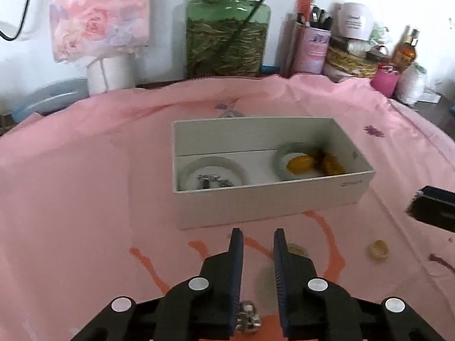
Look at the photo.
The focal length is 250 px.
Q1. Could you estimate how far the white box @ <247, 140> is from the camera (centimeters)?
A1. The depth is 27.4 centimeters.

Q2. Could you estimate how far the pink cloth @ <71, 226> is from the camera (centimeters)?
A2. The depth is 17.9 centimeters.

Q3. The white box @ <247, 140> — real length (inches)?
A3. I make the white box @ <247, 140> about 7.6 inches.

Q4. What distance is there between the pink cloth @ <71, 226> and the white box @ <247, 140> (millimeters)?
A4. ~201 millimeters

